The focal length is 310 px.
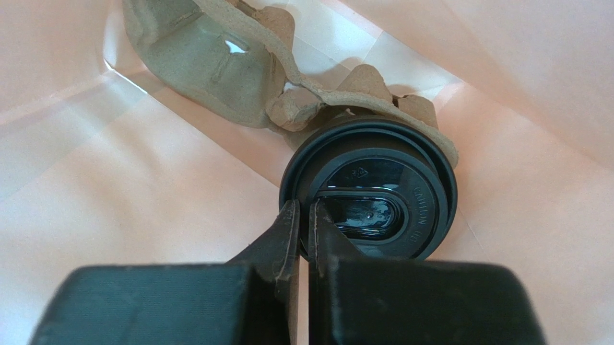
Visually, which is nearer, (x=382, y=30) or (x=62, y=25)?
(x=62, y=25)

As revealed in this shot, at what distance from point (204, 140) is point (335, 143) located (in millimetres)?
130

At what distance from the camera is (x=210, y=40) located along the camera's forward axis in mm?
221

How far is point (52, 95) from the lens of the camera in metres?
0.210

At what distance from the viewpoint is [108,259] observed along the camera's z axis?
0.227 m

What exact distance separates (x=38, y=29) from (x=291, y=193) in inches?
8.20

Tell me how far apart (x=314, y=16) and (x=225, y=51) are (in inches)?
3.23

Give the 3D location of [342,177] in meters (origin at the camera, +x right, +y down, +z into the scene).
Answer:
(0.019, 0.003, 0.145)

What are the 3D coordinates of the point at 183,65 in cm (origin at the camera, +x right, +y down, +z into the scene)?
(-8.6, -7.6, 22.2)

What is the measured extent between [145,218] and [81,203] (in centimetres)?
4.4

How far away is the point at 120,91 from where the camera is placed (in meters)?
0.220

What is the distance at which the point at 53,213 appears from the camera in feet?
0.708

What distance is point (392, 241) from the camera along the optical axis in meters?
0.151

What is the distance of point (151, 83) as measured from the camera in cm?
22.5

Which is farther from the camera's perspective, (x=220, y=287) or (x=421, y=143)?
(x=421, y=143)

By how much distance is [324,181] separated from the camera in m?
0.141

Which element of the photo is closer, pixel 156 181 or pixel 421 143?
pixel 421 143

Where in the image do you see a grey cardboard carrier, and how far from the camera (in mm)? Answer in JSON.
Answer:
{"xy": [216, 64], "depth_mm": 226}
